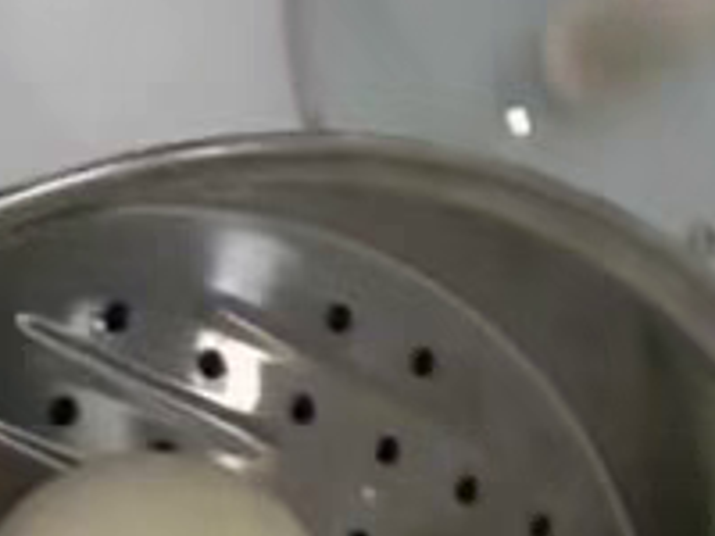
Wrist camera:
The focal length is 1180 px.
Query: What's the depth to pixel (480, 230), in centimetres? Return JSON.
Result: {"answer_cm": 24.2}
Query: What distance separates pixel (248, 237) from the camera, in centimetres? Return JSON.
Result: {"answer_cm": 26.3}
Query: depth of pixel (255, 91)
[centimetres] Return JSON.
Result: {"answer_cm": 42.9}
Query: Depth of pixel (437, 83) minus depth of pixel (530, 276), in centimetres? Return JSON.
Result: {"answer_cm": 20.6}
Query: Depth to pixel (548, 141), please. [centimetres] Return JSON.
Result: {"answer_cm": 49.1}
Query: How far is pixel (248, 237) from pixel (437, 83), in centimetres? Return JSON.
Result: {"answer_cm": 21.9}
